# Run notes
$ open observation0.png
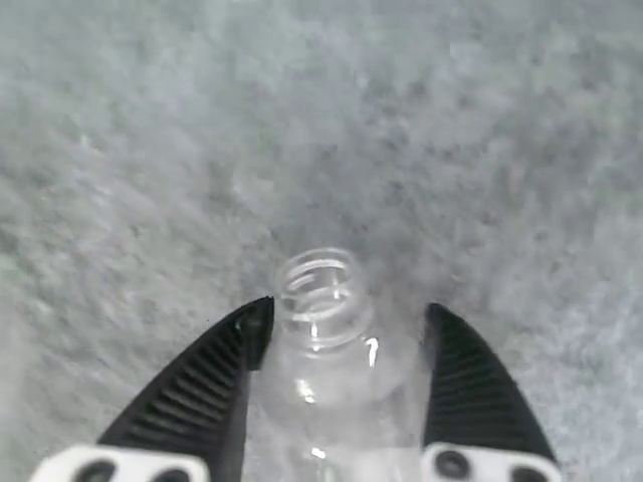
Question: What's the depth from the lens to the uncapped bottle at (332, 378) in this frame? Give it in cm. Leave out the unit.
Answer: 13

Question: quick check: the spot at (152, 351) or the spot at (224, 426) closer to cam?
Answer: spot at (224, 426)

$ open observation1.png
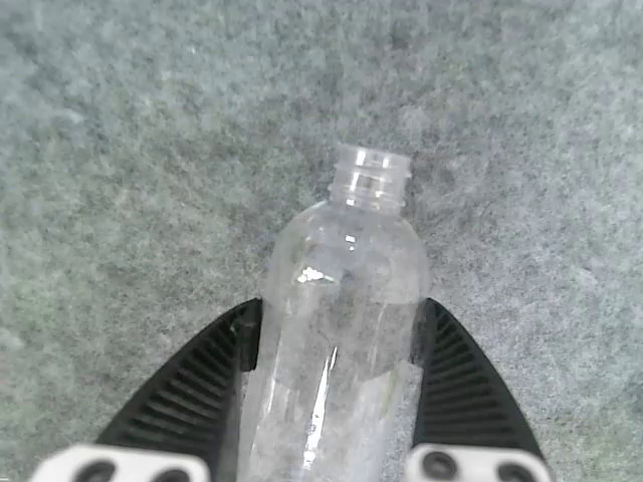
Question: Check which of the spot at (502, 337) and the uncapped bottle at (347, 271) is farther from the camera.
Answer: spot at (502, 337)

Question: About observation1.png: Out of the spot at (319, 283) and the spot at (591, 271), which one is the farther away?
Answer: spot at (591, 271)

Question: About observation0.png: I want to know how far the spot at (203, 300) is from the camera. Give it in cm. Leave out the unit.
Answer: 13

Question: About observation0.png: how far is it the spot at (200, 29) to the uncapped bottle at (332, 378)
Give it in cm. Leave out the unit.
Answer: 10

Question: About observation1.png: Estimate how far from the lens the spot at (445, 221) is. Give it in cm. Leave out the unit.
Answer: 14

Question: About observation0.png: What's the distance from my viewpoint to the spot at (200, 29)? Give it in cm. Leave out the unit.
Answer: 10

